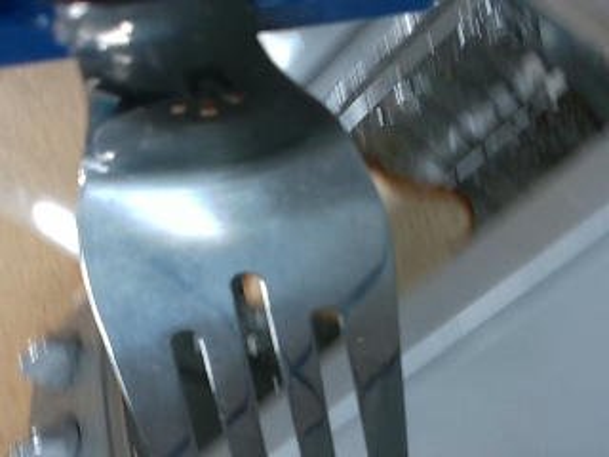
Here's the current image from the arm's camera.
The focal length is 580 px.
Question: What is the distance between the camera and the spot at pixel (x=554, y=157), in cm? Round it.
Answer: 35 centimeters

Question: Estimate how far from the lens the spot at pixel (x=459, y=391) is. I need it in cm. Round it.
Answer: 22 centimeters

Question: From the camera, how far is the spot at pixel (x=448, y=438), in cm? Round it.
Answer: 24 centimeters

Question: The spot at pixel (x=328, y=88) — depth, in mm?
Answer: 305 millimeters

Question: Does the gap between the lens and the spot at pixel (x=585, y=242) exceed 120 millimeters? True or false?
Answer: True

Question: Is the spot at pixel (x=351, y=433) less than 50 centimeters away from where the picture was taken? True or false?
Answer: True

